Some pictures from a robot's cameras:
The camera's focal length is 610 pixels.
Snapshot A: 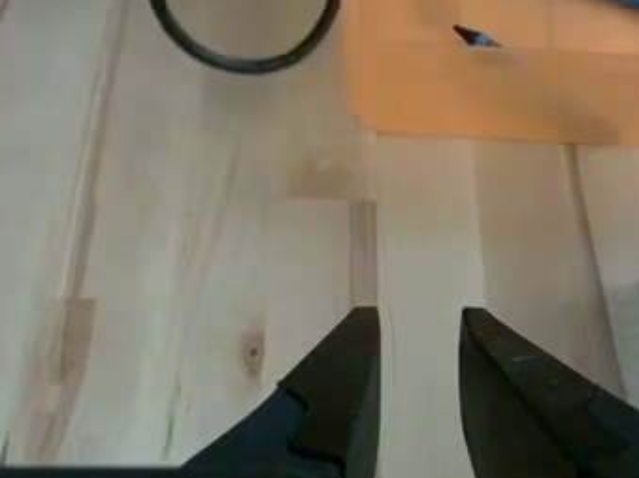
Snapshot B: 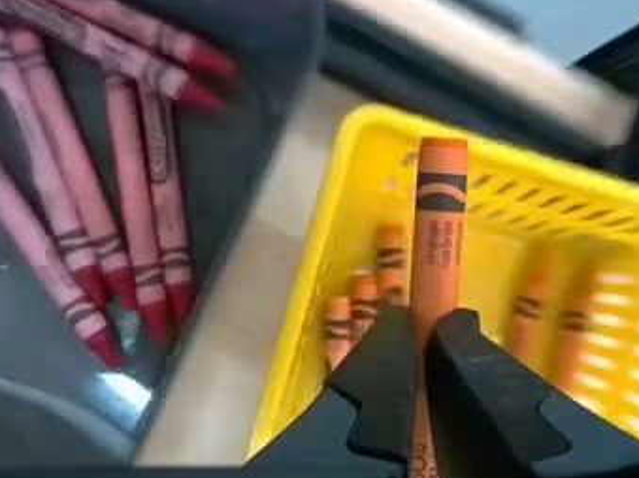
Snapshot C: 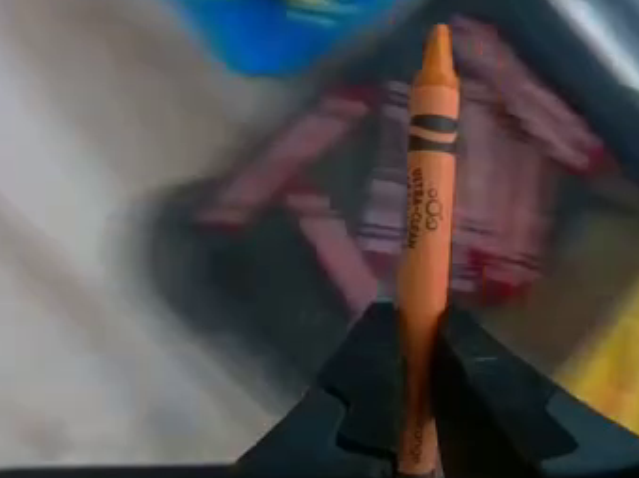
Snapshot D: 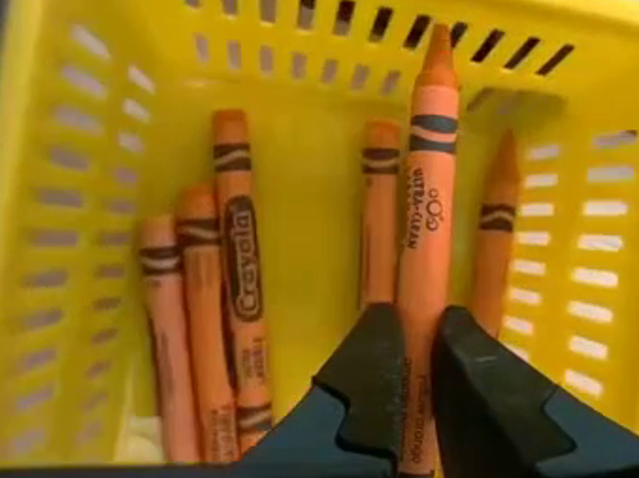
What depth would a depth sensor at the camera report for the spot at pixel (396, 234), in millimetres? 148 millimeters
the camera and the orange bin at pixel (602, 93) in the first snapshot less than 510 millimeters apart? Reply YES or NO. YES
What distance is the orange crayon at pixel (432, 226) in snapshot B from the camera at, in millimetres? 99 millimeters
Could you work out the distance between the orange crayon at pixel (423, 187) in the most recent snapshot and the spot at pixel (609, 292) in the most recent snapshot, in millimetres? 50 millimeters
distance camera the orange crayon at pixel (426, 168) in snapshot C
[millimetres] 97 millimeters
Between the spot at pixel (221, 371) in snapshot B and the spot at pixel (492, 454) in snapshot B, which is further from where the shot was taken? the spot at pixel (221, 371) in snapshot B
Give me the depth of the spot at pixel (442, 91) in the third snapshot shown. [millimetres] 99 millimeters
